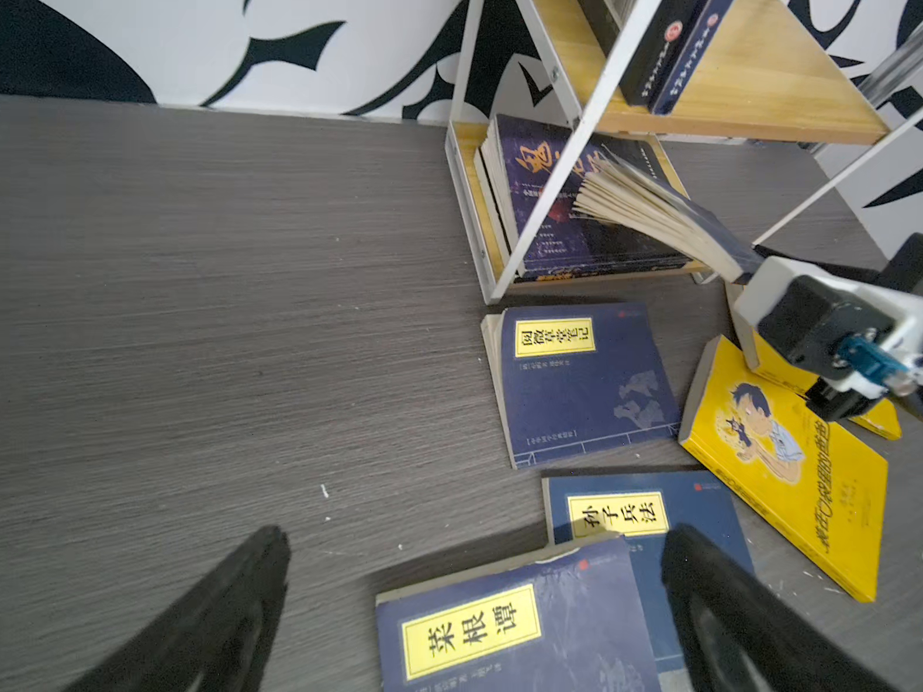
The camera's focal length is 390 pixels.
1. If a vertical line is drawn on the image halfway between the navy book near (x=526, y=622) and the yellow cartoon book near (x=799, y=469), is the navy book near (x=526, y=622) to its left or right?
Left.
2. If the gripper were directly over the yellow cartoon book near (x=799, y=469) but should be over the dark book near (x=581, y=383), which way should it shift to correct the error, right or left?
Left.
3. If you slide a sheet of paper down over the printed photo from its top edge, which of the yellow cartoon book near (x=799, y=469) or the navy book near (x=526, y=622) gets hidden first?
The yellow cartoon book.
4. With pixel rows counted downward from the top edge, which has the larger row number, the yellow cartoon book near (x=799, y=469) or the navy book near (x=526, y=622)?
The navy book.
